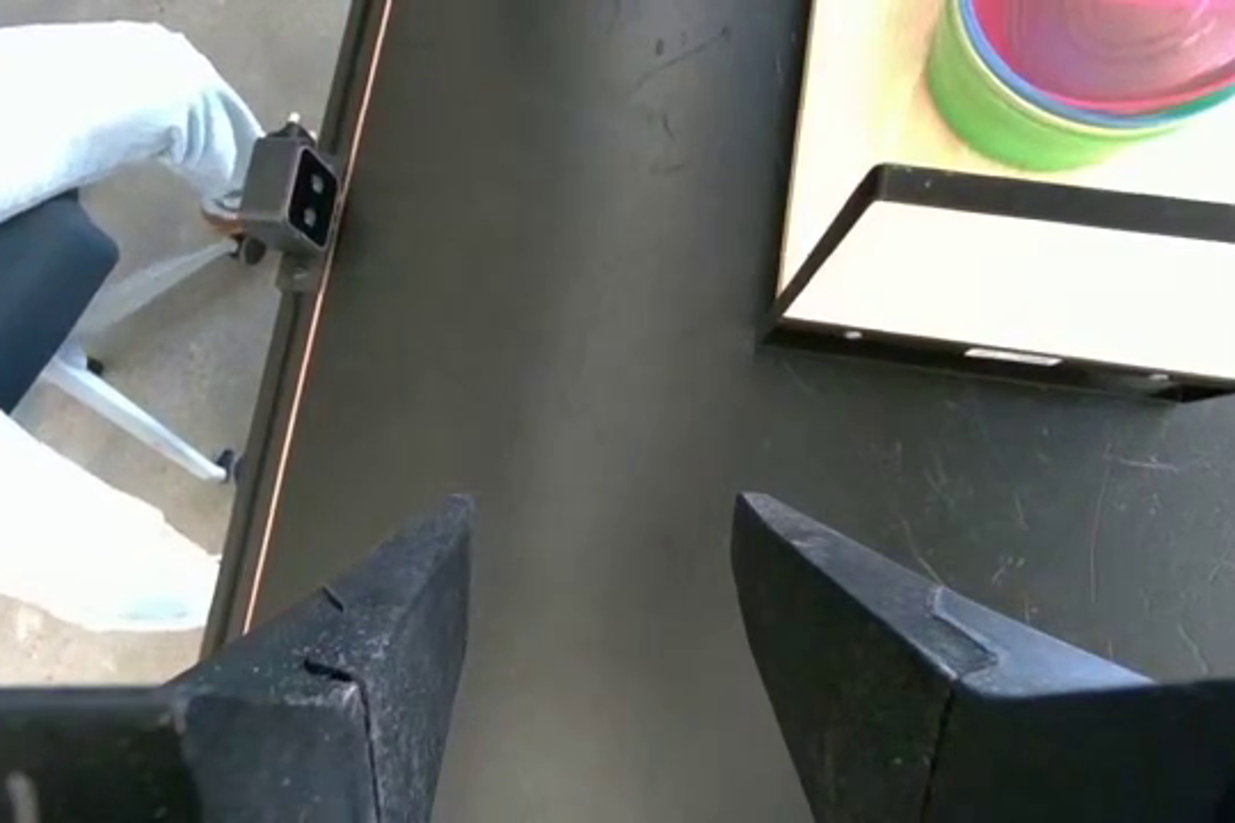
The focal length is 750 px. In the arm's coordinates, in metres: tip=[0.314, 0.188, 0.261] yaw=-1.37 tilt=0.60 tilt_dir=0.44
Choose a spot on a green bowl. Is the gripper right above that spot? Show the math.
Green bowl: pixel (1028, 138)
Where the gripper would land: (659, 566)
Offset right in the picture ~ 0.152 m
Offset up in the picture ~ 0.167 m
Picture right, in the arm's axes = (cos(yaw), sin(yaw)) = (cos(-1.37), sin(-1.37)) = (0.199, -0.980)
Picture up, in the arm's axes = (-sin(yaw), cos(yaw)) = (0.980, 0.199)
Move = offset right * picture right + offset up * picture up = 0.152 * (0.199, -0.980) + 0.167 * (0.980, 0.199) = (0.194, -0.116) m
Goal = tip + move = (0.314, 0.188) + (0.194, -0.116) = (0.508, 0.072) m
Length of the move = sqrt(0.194**2 + (-0.116)**2) = 0.226 m
Lined up (within 0.02 m)? 0.226 >= 0.02, so no
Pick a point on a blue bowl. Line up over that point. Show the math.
Blue bowl: pixel (1094, 117)
Where the gripper would land: (659, 566)
Offset right in the picture ~ 0.165 m
Offset up in the picture ~ 0.160 m
Picture right, in the arm's axes = (cos(yaw), sin(yaw)) = (cos(-1.37), sin(-1.37)) = (0.199, -0.980)
Picture up, in the arm's axes = (-sin(yaw), cos(yaw)) = (0.980, 0.199)
Move = offset right * picture right + offset up * picture up = 0.165 * (0.199, -0.980) + 0.160 * (0.980, 0.199) = (0.190, -0.130) m
Goal = tip + move = (0.314, 0.188) + (0.190, -0.130) = (0.504, 0.058) m
Length of the move = sqrt(0.190**2 + (-0.130)**2) = 0.230 m
Lined up before moving (within 0.02 m)? 0.230 >= 0.02, so no
